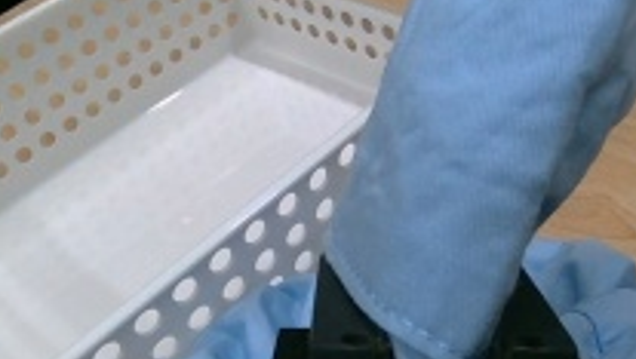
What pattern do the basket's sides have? The sides have rows of round holes.
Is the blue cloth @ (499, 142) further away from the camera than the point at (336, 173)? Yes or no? no
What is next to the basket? A blue cloth
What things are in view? White basket, blue cloth, black gripper, wooden surface
